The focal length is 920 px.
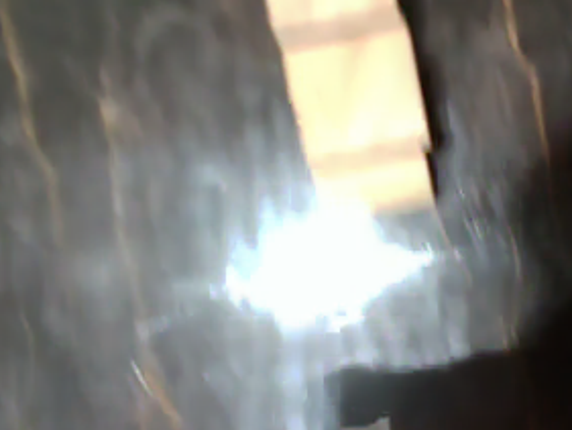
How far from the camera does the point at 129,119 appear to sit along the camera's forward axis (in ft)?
0.926

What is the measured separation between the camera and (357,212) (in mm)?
270

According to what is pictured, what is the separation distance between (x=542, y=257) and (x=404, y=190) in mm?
52

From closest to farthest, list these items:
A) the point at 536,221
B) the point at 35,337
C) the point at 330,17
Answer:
the point at 330,17 < the point at 536,221 < the point at 35,337

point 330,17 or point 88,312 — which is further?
point 88,312

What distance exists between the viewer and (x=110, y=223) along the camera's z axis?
28.2 centimetres

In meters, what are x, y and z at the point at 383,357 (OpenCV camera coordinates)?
(0.029, 0.042, 0.268)

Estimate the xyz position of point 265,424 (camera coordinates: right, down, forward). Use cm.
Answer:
(-0.6, 6.2, 27.2)

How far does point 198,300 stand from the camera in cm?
27.7

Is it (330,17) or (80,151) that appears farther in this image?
(80,151)

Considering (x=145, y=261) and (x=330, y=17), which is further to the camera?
(x=145, y=261)

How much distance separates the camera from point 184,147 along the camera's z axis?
10.99 inches

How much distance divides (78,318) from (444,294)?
10.9 cm

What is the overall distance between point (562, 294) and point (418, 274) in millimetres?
42

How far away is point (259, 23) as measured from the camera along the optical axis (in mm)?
277

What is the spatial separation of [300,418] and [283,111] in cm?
9.1

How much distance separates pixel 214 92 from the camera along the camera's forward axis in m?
0.279

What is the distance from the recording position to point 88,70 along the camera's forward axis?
0.933 ft

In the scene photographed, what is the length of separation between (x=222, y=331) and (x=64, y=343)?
0.157 feet

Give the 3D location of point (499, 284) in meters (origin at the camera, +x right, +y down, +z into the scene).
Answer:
(0.062, 0.020, 0.263)

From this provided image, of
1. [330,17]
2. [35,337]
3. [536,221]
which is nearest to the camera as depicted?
[330,17]

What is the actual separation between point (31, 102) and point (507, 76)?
14.3cm

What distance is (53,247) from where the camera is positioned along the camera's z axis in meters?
0.284
